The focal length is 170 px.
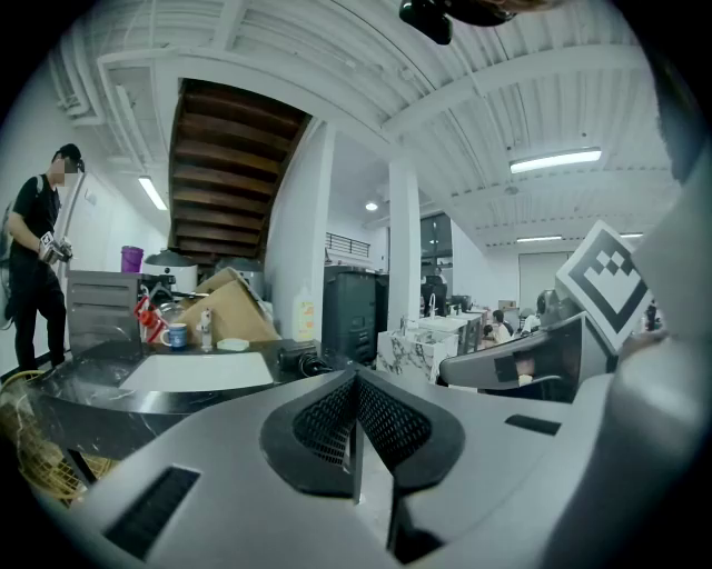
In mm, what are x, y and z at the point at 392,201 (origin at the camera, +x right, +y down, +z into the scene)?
(411, -936, 1724)

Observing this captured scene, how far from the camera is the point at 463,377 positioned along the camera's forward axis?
0.372ft

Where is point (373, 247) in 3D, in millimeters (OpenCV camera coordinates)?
(699, -1493, 6338)

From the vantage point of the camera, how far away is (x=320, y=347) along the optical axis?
0.733 metres

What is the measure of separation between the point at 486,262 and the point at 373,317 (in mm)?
5689

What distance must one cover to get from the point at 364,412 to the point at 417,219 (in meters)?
1.867

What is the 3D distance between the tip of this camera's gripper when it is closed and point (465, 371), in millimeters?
83

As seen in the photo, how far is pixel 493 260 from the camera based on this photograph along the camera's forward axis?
4835mm

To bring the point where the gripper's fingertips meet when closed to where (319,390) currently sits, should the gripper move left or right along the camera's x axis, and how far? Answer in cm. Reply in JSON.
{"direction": "left", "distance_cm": 2.7}

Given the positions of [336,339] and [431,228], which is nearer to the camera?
[336,339]

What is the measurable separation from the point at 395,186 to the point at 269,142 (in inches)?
56.23

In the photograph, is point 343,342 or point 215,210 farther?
point 215,210

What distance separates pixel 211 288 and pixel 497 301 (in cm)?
690.5

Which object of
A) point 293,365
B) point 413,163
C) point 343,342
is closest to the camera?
point 293,365

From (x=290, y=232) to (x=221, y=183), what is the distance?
1.051m

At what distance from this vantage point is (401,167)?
5.408 feet

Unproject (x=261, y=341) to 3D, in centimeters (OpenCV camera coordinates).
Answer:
(-45.2, 27.2, 73.7)

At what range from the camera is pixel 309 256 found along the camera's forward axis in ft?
3.893

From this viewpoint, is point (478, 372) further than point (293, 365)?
No

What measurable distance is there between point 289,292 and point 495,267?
20.921 ft

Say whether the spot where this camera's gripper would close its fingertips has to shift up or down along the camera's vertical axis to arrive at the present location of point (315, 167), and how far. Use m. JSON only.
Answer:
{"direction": "up", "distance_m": 1.102}

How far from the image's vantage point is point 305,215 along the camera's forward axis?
1340mm

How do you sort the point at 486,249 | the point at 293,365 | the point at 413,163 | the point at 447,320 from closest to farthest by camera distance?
the point at 293,365 → the point at 413,163 → the point at 447,320 → the point at 486,249

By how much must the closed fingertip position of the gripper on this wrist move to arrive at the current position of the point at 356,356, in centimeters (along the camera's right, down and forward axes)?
(0.6, 57.2, 131.7)

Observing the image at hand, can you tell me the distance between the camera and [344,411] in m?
0.088

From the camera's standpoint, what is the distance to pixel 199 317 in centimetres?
55.5

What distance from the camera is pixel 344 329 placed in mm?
1360
